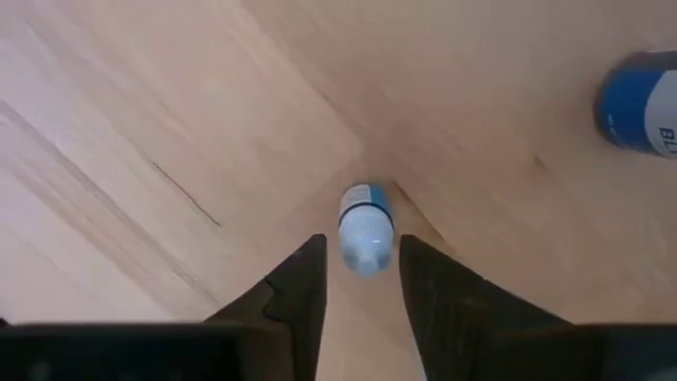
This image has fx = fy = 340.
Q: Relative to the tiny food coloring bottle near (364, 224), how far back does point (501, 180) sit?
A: About 2.8 cm
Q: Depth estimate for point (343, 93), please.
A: About 12.3 cm
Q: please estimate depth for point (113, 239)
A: About 14.6 cm
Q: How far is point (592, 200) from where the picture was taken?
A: About 13.1 cm
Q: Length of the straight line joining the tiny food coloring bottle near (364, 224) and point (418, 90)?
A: About 5.4 cm
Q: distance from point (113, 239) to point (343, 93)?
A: About 11.5 cm
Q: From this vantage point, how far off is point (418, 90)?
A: About 12.2 cm
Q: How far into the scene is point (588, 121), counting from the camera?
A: About 12.2 cm
